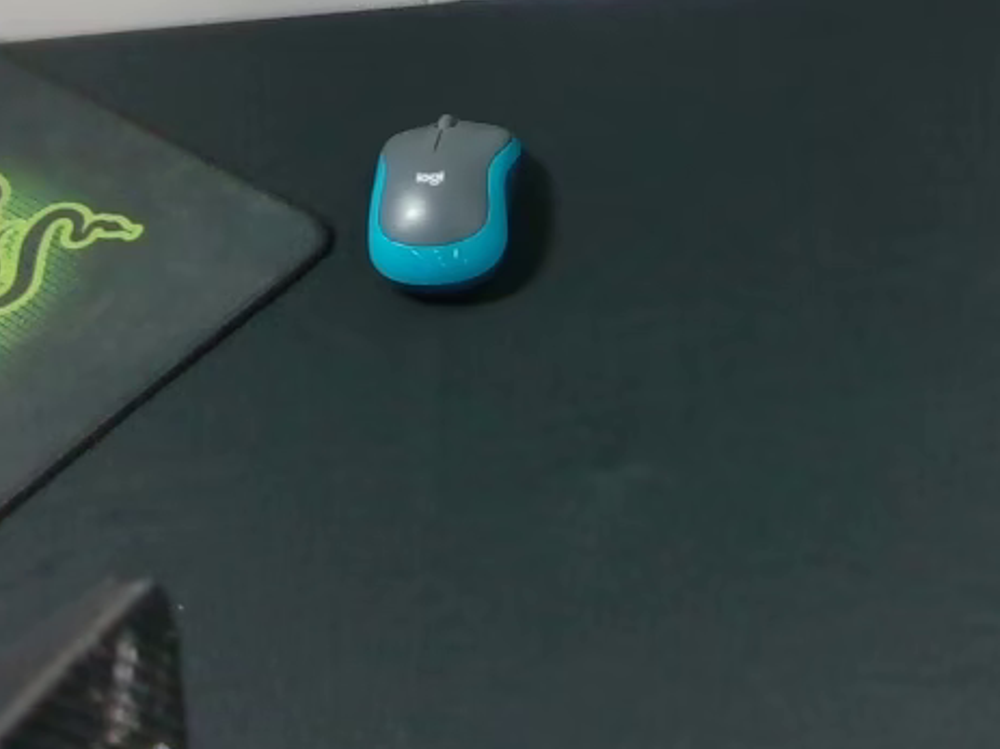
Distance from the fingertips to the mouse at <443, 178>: 0.399 meters.
